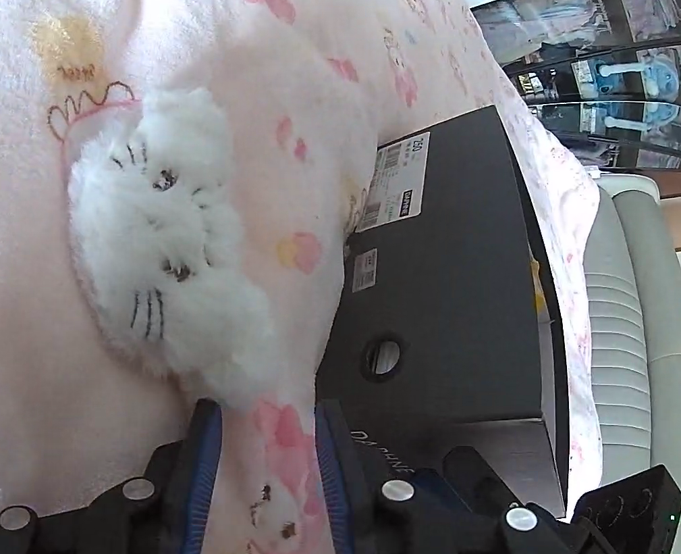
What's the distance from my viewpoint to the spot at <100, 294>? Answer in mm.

Depth: 97 mm.

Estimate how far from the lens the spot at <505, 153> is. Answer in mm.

Estimated at 242 mm.

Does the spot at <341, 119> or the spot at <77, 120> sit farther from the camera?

The spot at <341, 119> is the farther one.

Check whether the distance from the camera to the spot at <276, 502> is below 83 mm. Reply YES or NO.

NO

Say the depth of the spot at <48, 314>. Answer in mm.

I'd estimate 83 mm.

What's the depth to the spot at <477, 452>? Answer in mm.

Looks like 175 mm.

